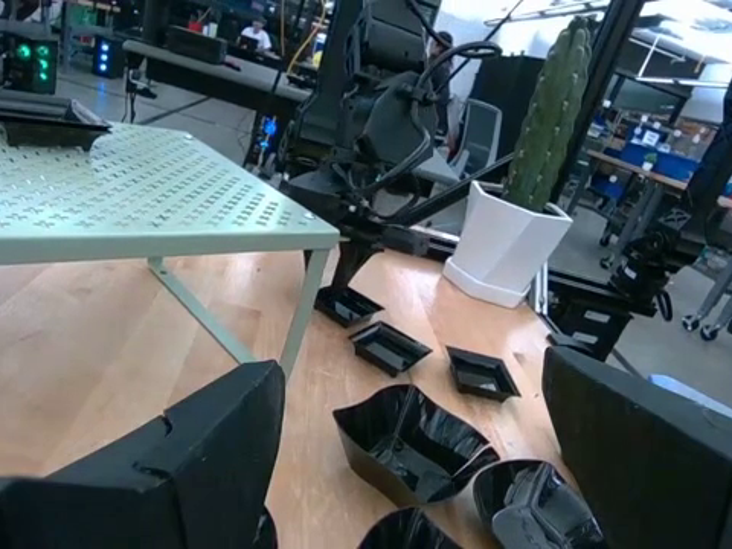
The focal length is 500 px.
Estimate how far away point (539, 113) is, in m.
0.651
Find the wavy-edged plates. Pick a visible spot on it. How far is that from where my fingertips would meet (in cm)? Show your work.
Where the fingertips would meet: pixel (409, 366), depth ≈ 11.0 cm
Wavy-edged plates: pixel (404, 443), depth ≈ 35.9 cm
Ahead = object depth - fingertip depth = 35.9 - 11.0 = 24.9 cm
Right of the fingertips ≈ 2.0 cm
Down from the fingertips ≈ 10.0 cm
Total distance = sqrt(ahead^2 + right^2 + down^2) = sqrt(24.9^2 + 2.0^2 + 10.0^2) = 26.9 cm
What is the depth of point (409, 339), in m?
0.497
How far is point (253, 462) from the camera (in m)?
0.086
